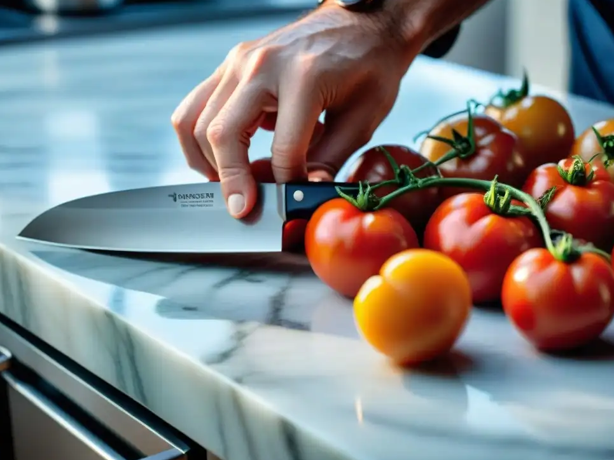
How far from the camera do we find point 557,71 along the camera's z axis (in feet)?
9.86

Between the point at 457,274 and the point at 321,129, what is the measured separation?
403 millimetres

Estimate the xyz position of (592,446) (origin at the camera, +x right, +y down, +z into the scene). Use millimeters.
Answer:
(182, 138, 599)

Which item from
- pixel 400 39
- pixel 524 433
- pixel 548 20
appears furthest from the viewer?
pixel 548 20

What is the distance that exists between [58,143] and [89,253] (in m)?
0.42

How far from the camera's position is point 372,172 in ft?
2.98

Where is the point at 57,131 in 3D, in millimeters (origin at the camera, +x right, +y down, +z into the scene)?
(-358, -142, 1350)

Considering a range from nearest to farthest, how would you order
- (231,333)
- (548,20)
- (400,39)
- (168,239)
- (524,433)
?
(524,433) < (231,333) < (168,239) < (400,39) < (548,20)

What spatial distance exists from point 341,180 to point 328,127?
10cm

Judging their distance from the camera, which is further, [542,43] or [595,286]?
[542,43]

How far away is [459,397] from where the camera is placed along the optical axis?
2.15ft

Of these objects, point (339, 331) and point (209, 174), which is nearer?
point (339, 331)

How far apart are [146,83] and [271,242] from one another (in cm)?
85

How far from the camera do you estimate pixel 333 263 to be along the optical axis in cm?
78

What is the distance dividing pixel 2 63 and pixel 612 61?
1.15 meters

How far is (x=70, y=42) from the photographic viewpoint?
1951mm

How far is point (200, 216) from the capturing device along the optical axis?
0.90 meters

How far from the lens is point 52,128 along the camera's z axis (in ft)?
4.47

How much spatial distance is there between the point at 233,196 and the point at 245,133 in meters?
0.08

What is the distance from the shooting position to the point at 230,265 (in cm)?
90

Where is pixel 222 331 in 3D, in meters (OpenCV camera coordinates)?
(-0.07, 0.08, 0.75)

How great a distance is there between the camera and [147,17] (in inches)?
82.9

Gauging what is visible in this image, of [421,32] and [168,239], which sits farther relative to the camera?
[421,32]
